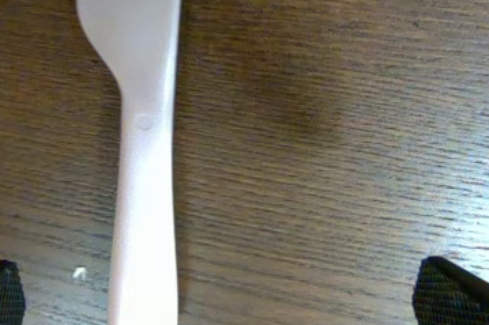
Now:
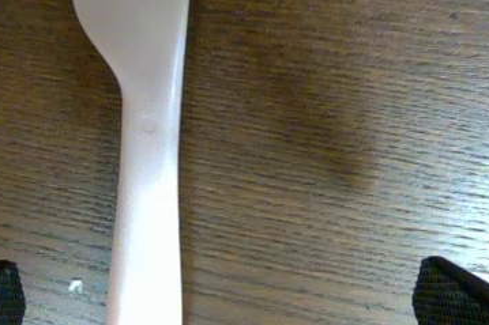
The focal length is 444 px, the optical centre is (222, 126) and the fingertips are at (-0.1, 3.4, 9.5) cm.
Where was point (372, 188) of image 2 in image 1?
[349, 180]
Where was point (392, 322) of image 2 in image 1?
[374, 307]
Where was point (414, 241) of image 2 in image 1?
[390, 229]
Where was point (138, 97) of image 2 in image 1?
[135, 98]
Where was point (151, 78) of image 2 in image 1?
[147, 81]
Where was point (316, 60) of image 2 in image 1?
[295, 63]
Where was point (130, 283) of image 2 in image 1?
[129, 274]
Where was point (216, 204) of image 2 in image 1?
[207, 195]
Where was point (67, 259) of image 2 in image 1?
[72, 247]
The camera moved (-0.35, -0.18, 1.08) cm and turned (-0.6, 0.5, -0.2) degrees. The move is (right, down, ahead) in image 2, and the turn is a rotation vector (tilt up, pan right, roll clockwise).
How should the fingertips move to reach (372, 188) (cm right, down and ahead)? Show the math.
In image 1: (349, 180)
Lens distortion: small
With the camera's turn undone = (349, 180) rotated by (0.6, -0.5, 0.2) degrees = (344, 176)
Shift in x = 344 - 372 = -28 px
Pixels from centre = 344 - 222 = 122 px
Depth = (focal length × move right - pixels from centre × move ahead) / shift = (444 × (-0.35) - 122 × 1.08) / (-28) = (-155.4 - 131.76) / (-28) = -287.16 / (-28) = 10.3 cm
Right of the camera = (x - centre x) × depth / focal length = (372 - 222) × 10.3 / 444 = 3.5 cm
Down from the camera = (y - centre y) × depth / focal length = (188 - 126) × 10.3 / 444 = 1.4 cm
From the fingertips = (right, down, depth) - fingertips = (3.5, 1.4, 10.3) - (-0.1, 3.4, 9.5) = (3.6, -2.0, 0.8) cm
Would closing now pinch that exact spot? maybe
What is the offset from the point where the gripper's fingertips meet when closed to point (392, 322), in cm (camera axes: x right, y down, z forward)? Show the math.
In image 1: (374, 307)
Lens distortion: small
With the camera's turn undone = (374, 307) rotated by (0.6, -0.5, 0.2) degrees = (368, 302)
Shift in x = 368 - 392 = -24 px
Pixels from centre = 368 - 222 = 146 px
Depth = (focal length × move right - pixels from centre × move ahead) / shift = (444 × (-0.35) - 146 × 1.08) / (-24) = (-155.4 - 157.68) / (-24) = -313.08 / (-24) = 13.0 cm
Right of the camera = (x - centre x) × depth / focal length = (392 - 222) × 13.0 / 444 = 5.0 cm
Down from the camera = (y - centre y) × depth / focal length = (322 - 126) × 13.0 / 444 = 5.7 cm
From the fingertips = (right, down, depth) - fingertips = (5.0, 5.7, 13.0) - (-0.1, 3.4, 9.5) = (5.1, 2.3, 3.5) cm
Would closing now pinch that exact spot? no
